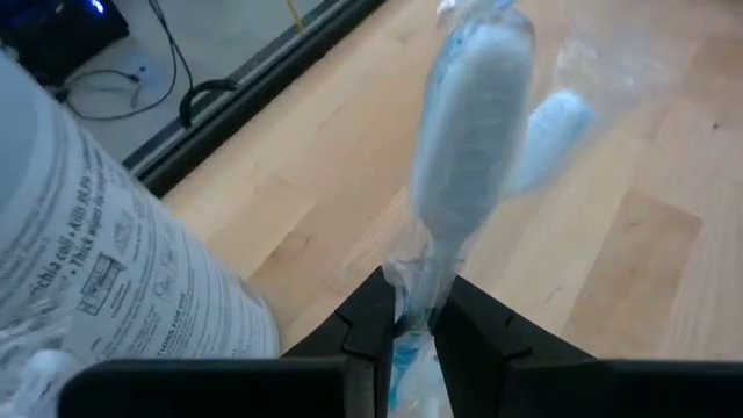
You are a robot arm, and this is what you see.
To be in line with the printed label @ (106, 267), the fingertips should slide 7.9 centimeters left.
